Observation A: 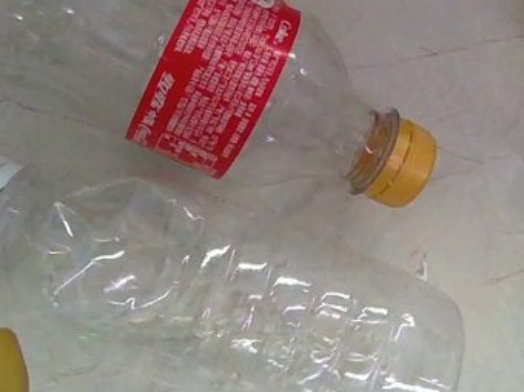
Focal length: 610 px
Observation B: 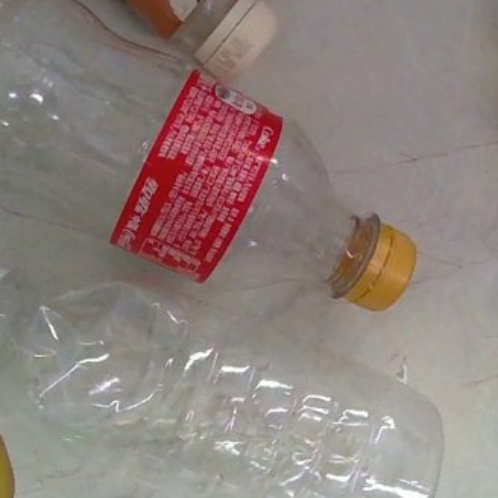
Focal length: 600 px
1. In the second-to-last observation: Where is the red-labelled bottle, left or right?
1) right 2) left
2) left
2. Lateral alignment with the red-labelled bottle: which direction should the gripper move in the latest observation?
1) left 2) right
1) left
